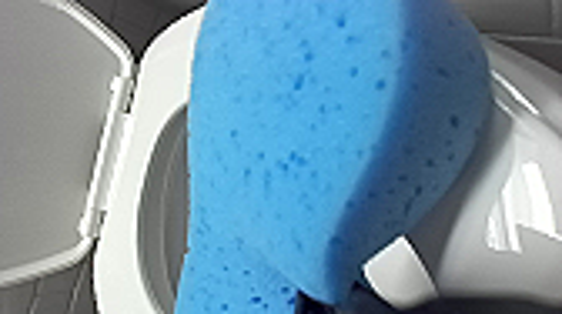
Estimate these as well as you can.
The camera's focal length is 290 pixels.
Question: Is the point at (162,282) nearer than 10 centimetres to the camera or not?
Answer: No

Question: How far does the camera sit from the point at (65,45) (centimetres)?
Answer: Roughly 33.0 centimetres

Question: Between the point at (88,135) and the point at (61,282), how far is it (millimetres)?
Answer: Roughly 503 millimetres

